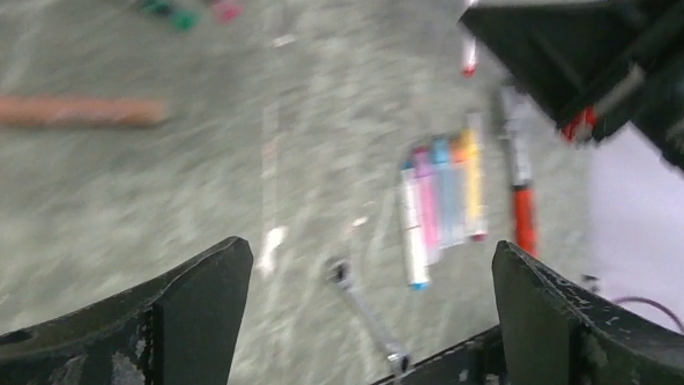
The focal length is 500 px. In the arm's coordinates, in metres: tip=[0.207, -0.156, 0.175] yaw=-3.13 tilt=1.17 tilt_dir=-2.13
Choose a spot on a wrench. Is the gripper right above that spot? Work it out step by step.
Wrench: pixel (340, 268)
Spot straight below the gripper: (123, 222)
Gap right in the picture ~ 0.152 m
Gap up in the picture ~ -0.039 m
Picture right, in the arm's axes = (cos(yaw), sin(yaw)) = (cos(-3.13), sin(-3.13)) = (-1.000, -0.012)
Picture up, in the arm's axes = (-sin(yaw), cos(yaw)) = (0.012, -1.000)
Move = gap right * picture right + gap up * picture up = 0.152 * (-1.000, -0.012) + (-0.039) * (0.012, -1.000) = (-0.152, 0.037) m
Goal = tip + move = (0.207, -0.156) + (-0.152, 0.037) = (0.055, -0.119) m
Distance to move = sqrt((-0.152)**2 + 0.037**2) = 0.156 m
Lined up (within 0.02 m)? 0.156 >= 0.02, so no
